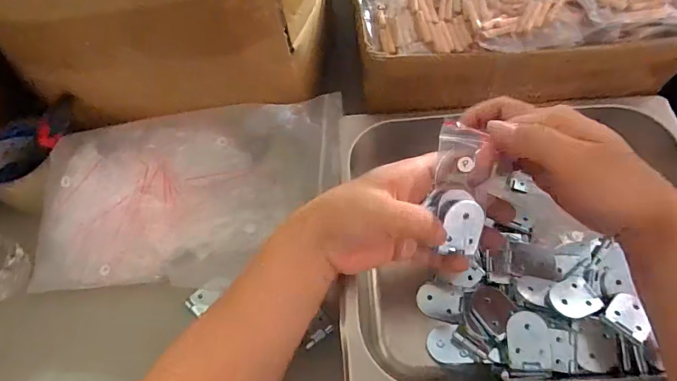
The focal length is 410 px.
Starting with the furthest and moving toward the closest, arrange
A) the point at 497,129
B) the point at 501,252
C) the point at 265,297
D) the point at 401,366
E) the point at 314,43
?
the point at 314,43
the point at 501,252
the point at 401,366
the point at 265,297
the point at 497,129

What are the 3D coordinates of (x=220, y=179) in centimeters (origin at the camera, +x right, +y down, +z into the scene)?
(-12.4, -1.2, 43.3)

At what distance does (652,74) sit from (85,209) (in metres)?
0.560

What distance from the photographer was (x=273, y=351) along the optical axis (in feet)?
0.996

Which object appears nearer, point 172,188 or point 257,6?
point 257,6

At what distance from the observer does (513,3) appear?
14.88 inches

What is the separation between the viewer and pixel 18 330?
1.279ft

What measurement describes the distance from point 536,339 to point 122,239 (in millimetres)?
383

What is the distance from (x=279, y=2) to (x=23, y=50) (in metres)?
0.236

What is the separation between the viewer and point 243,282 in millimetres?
304

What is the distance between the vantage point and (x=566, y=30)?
1.205 ft

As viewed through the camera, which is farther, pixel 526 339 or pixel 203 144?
pixel 203 144

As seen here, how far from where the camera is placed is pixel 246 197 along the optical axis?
0.431 meters

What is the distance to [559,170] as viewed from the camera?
0.259 meters

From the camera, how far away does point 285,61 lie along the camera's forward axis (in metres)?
0.385

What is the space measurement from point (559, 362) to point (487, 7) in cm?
30.4

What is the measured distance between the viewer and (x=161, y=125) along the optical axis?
16.69 inches

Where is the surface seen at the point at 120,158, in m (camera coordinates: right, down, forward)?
(-0.218, -0.031, 0.413)

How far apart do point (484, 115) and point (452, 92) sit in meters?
0.089

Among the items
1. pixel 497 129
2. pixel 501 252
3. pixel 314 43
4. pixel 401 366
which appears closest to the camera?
pixel 497 129

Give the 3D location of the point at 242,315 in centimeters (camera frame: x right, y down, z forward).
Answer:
(-7.0, 9.0, 30.0)

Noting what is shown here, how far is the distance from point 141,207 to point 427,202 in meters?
0.285

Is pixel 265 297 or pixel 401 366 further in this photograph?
pixel 401 366
